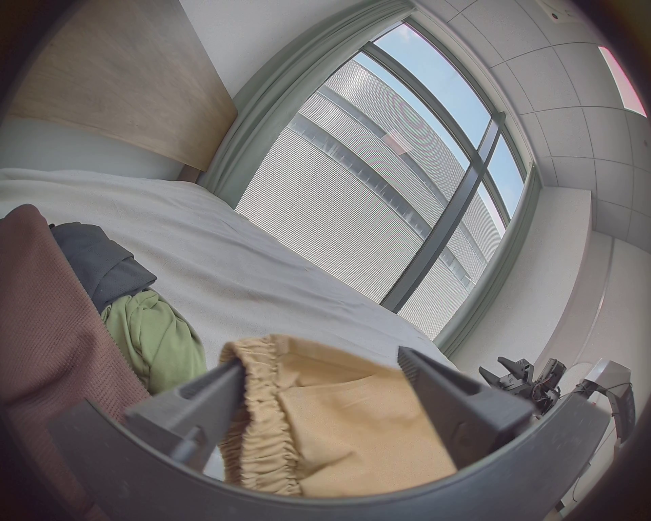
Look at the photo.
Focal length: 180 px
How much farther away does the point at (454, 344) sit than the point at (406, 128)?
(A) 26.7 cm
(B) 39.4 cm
(B) 39.4 cm
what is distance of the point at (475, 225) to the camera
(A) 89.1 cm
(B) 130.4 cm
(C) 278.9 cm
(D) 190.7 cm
(B) 130.4 cm
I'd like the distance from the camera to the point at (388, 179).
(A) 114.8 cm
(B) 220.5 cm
(A) 114.8 cm
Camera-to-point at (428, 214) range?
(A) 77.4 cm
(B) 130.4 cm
(B) 130.4 cm
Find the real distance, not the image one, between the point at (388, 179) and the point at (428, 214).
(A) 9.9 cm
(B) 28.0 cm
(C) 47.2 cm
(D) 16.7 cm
(C) 47.2 cm
